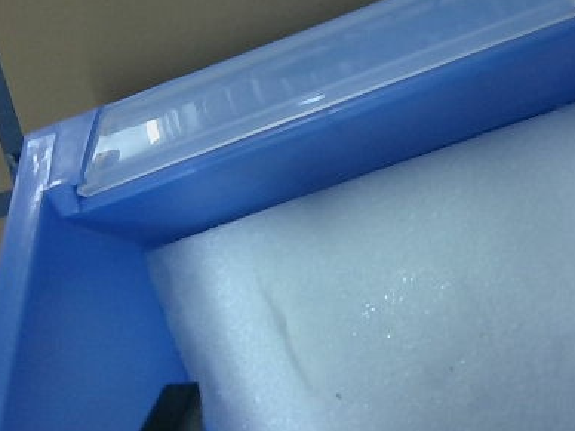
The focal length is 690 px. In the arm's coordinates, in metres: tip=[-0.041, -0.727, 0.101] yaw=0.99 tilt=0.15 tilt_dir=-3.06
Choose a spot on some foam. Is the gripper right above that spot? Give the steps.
Foam: at (418, 332)
Spot straight below the gripper: (410, 317)
Gap right in the image ≈ 0.002 m
Gap up in the image ≈ -0.006 m
Image right, in the arm's axes = (cos(yaw), sin(yaw)) = (cos(0.99), sin(0.99)) = (0.549, 0.836)
Image up, in the arm's axes = (-sin(yaw), cos(yaw)) = (-0.836, 0.549)
Move = gap right · image right + gap up · image up = 0.002 · (0.549, 0.836) + (-0.006) · (-0.836, 0.549) = (0.006, -0.002) m
Target = tip + move = (-0.041, -0.727) + (0.006, -0.002) = (-0.035, -0.729) m
Length of the move = √(0.006² + (-0.002)²) = 0.006 m
Lined up (within 0.02 m)? 0.006 < 0.02, so yes
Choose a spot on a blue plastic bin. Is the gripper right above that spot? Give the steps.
Blue plastic bin: at (79, 356)
Spot straight below the gripper: (410, 317)
Gap right in the image ≈ -0.095 m
Gap up in the image ≈ 0.000 m
Image right, in the arm's axes = (cos(yaw), sin(yaw)) = (cos(0.99), sin(0.99)) = (0.549, 0.836)
Image up, in the arm's axes = (-sin(yaw), cos(yaw)) = (-0.836, 0.549)
Move = gap right · image right + gap up · image up = -0.095 · (0.549, 0.836) + 0.000 · (-0.836, 0.549) = (-0.052, -0.079) m
Target = tip + move = (-0.041, -0.727) + (-0.052, -0.079) = (-0.093, -0.806) m
Length of the move = √((-0.052)² + (-0.079)²) = 0.095 m
Lined up (within 0.02 m)? 0.095 ≥ 0.02, so no
